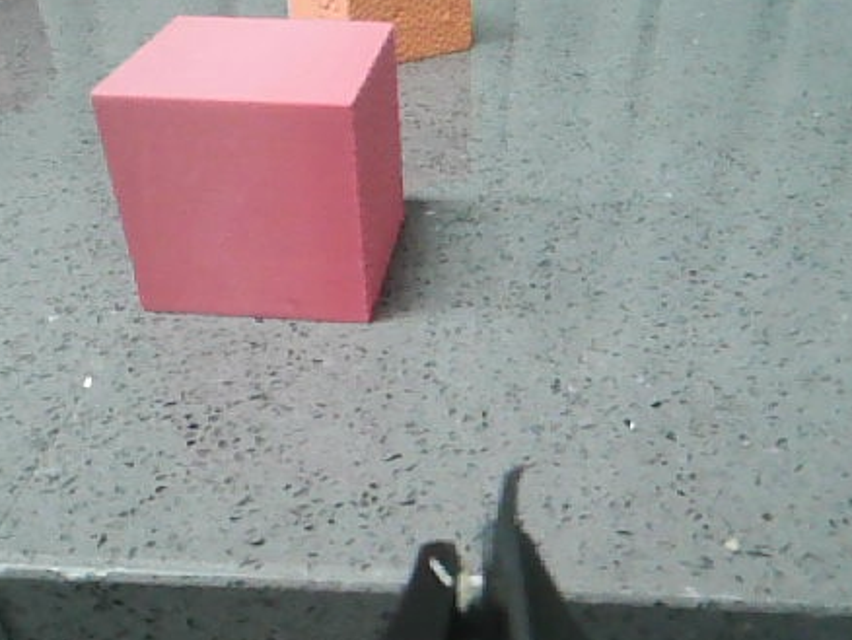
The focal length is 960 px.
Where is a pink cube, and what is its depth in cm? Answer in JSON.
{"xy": [257, 166], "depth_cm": 22.8}
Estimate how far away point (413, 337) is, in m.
0.246
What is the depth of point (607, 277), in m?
0.269
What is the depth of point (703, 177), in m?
0.320
